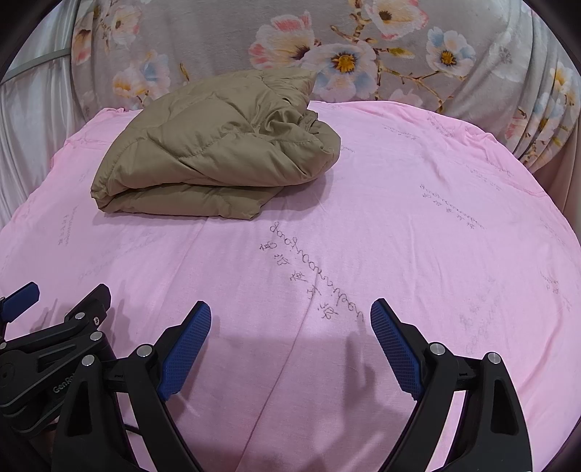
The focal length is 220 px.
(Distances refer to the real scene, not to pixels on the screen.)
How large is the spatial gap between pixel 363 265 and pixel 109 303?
0.638ft

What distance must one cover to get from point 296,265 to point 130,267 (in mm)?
148

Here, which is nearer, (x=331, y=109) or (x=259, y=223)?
(x=259, y=223)

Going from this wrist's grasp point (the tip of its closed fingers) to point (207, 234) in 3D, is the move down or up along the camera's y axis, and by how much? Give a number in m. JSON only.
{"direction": "up", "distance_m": 0.044}

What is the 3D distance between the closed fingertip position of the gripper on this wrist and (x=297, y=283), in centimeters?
3.3

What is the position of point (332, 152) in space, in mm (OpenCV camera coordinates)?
(33, -77, 177)

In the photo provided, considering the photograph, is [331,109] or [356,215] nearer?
[356,215]

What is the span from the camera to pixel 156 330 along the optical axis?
12.6 centimetres

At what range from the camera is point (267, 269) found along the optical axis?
169 mm

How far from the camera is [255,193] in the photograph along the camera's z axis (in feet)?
0.67

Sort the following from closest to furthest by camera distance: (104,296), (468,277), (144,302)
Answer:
1. (104,296)
2. (144,302)
3. (468,277)

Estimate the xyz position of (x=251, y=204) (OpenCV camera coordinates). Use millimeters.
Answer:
(-37, -36, 202)

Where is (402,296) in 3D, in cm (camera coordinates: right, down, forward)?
(8.4, 4.1, 15.3)

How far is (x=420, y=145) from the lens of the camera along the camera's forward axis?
0.38m

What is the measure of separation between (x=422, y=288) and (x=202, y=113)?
0.26m

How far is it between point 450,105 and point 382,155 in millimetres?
428

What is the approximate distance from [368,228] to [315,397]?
154mm

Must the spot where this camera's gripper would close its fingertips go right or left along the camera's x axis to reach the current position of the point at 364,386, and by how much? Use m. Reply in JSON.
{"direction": "right", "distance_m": 0.041}

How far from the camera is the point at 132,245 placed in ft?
0.59

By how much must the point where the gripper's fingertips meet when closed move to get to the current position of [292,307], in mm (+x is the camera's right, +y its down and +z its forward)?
(-1, 7, 18)

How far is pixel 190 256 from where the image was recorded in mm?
174

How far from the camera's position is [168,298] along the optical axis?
5.71 inches

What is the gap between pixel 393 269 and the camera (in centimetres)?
17.2

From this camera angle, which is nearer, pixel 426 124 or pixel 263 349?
pixel 263 349

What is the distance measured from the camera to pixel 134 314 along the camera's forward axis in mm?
132

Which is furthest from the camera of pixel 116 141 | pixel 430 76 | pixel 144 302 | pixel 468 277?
pixel 430 76

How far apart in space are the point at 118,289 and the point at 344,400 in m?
0.19
